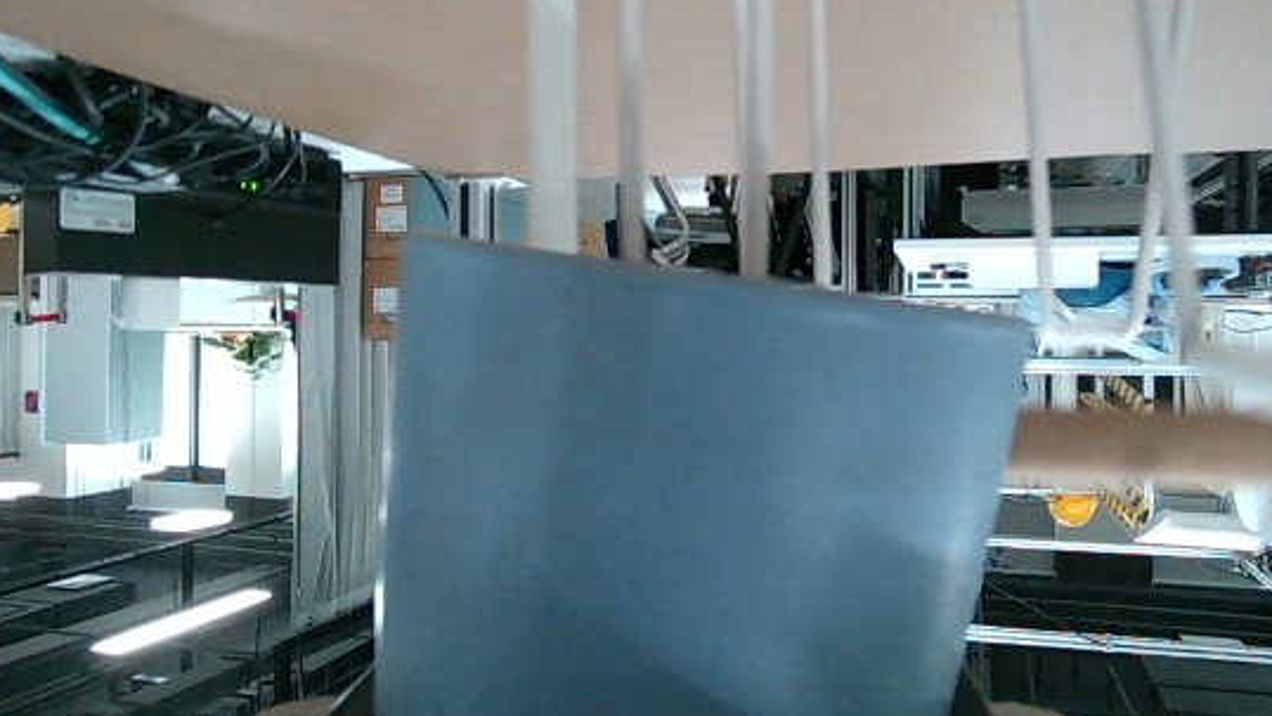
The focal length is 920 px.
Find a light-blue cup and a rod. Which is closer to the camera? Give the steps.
Light-blue cup: pixel (682, 577), depth: about 9.4 cm
Rod: pixel (1223, 447), depth: about 14.3 cm
Comparison: 9.4 < 14.3
Closer to the camera: light-blue cup
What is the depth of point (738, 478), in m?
0.093
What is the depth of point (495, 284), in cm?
9.3
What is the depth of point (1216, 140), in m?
0.721
